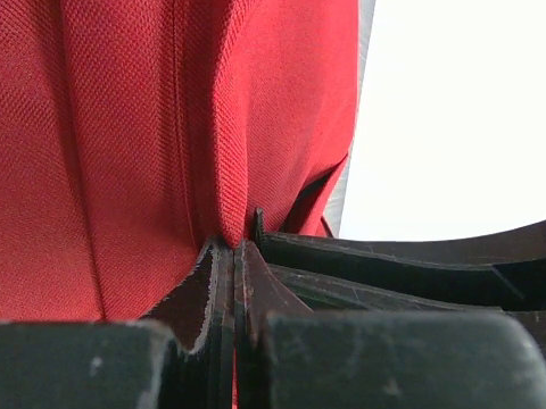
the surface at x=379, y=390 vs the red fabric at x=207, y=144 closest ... the surface at x=379, y=390
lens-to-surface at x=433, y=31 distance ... 733 millimeters
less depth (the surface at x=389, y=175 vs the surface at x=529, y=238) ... the surface at x=529, y=238
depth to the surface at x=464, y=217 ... 742 millimeters
